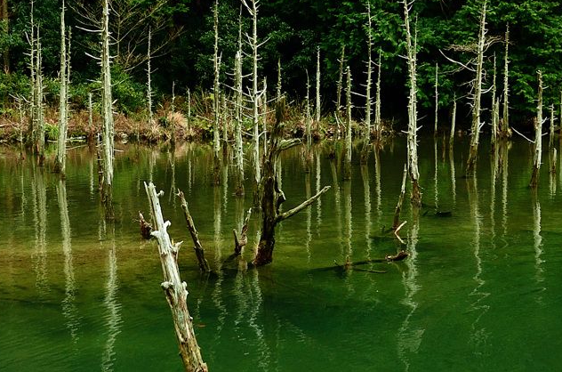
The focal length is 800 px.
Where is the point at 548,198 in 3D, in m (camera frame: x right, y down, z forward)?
(7.32, 0.35, 21.45)

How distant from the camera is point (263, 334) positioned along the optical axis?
1033 cm

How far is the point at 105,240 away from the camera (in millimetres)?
16532

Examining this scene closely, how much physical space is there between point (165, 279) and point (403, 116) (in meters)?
42.3

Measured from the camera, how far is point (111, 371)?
30.1ft

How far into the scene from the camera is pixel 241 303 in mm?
11709

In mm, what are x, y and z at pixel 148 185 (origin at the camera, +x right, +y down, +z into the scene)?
(-1831, -5, 11136)

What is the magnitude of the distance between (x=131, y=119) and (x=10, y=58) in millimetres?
7770

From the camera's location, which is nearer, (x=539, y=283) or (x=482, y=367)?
(x=482, y=367)

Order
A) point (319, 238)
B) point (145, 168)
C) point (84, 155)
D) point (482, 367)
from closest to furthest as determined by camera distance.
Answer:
point (482, 367), point (319, 238), point (145, 168), point (84, 155)

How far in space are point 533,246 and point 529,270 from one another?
2.23 m

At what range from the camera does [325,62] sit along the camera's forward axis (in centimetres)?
4597

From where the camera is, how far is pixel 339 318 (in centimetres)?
1081

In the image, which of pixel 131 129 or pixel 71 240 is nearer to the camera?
pixel 71 240

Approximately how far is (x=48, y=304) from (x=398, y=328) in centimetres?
510

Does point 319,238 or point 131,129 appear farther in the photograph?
point 131,129

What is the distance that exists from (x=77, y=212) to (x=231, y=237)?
17.8ft

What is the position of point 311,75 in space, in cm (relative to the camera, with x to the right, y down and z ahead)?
(184, -662, 4767)

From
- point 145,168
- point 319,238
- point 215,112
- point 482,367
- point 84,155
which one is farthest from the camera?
point 84,155

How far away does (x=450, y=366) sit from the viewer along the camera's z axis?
898 centimetres

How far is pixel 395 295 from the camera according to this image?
11.9m

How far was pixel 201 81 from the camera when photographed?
4818cm

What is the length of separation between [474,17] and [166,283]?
3718cm
